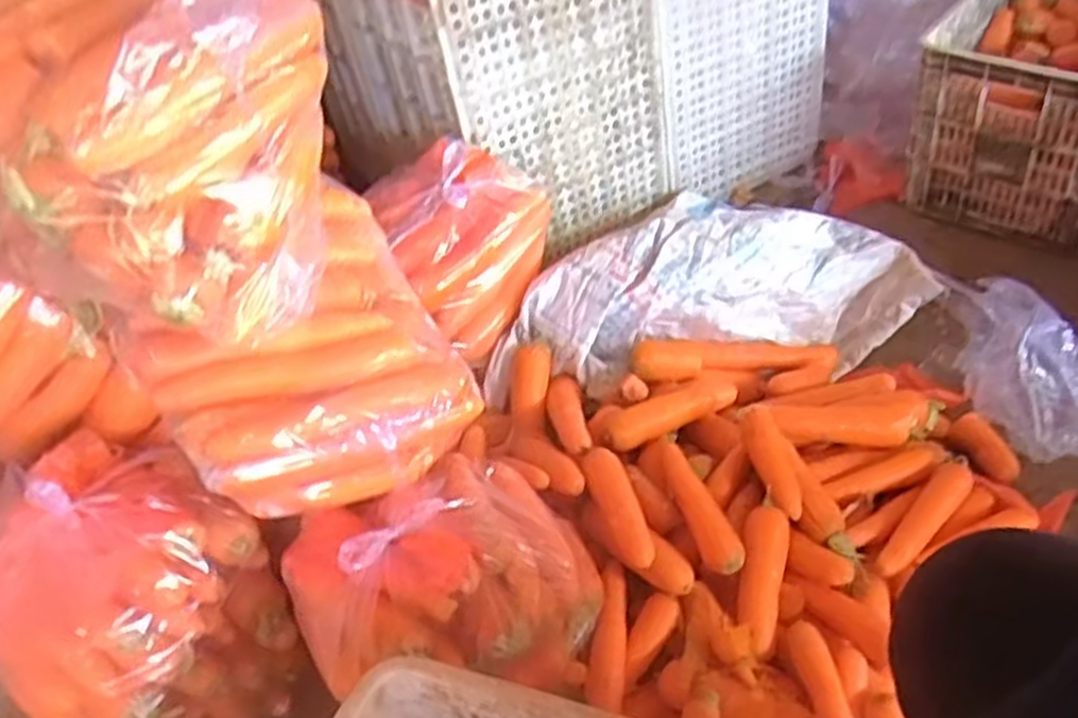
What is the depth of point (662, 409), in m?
1.056
